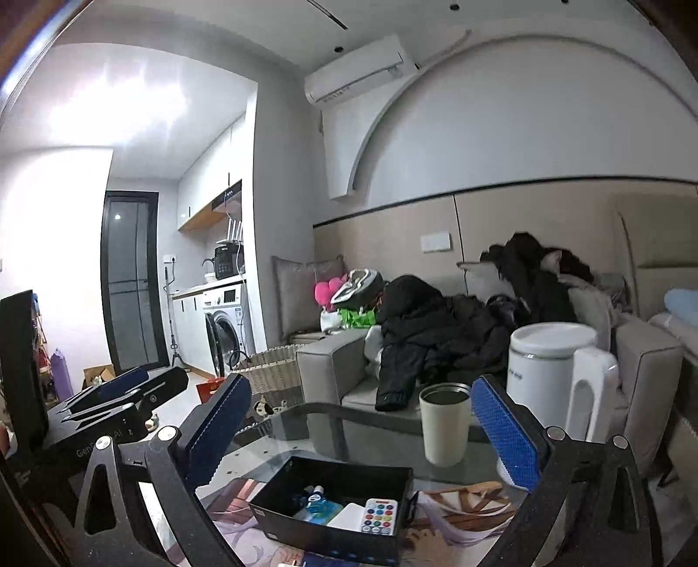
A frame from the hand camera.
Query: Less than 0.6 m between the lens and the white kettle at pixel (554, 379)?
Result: Yes
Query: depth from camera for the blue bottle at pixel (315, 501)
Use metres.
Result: Along the camera's viewing axis, the blue bottle at pixel (315, 501) is 0.270 m out.
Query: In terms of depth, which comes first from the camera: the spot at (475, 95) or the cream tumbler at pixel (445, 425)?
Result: Comparing the spot at (475, 95) with the cream tumbler at pixel (445, 425), the nearer to the camera is the cream tumbler at pixel (445, 425).
